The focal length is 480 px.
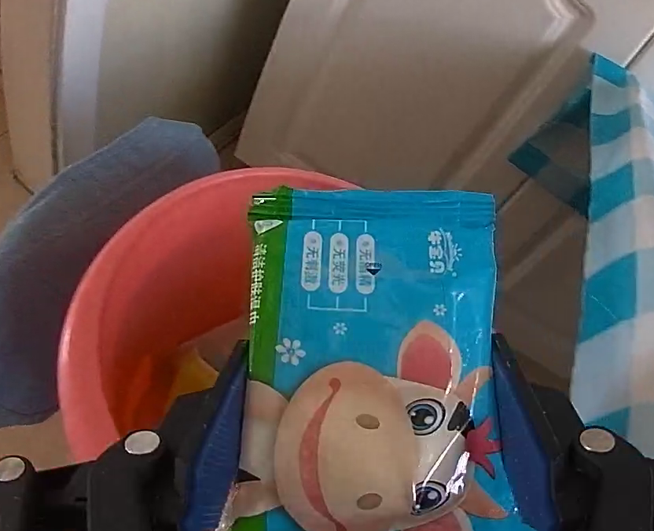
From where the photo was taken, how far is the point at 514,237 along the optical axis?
0.672 meters

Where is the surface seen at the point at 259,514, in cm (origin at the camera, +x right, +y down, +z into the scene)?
(-1.6, 5.5, 9.6)

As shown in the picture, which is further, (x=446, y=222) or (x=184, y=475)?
(x=446, y=222)

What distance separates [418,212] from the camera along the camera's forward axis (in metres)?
0.129

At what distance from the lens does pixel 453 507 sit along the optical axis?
0.095m

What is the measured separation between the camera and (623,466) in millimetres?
64

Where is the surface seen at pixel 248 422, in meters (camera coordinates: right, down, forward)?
(-0.018, 0.036, 0.105)

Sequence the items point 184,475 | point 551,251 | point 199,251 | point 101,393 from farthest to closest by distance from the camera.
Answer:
point 551,251, point 199,251, point 101,393, point 184,475

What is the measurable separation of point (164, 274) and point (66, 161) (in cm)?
32.3

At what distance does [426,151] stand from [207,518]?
2.039 ft

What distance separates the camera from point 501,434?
10.1cm

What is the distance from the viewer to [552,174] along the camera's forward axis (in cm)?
56.5

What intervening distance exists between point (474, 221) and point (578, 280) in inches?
25.26

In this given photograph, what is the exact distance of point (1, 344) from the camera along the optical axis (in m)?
0.218

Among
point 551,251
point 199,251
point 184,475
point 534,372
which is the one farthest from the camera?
point 534,372

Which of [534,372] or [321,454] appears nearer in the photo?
[321,454]

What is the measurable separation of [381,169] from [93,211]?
1.663 ft

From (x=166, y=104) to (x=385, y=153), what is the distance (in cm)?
33.7

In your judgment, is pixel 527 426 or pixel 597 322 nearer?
pixel 527 426

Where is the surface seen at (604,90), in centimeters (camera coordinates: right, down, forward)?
(28.6, -17.9, 41.6)

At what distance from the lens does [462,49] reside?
20.57 inches

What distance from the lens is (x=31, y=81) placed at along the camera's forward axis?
457 mm

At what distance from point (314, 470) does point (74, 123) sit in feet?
1.607
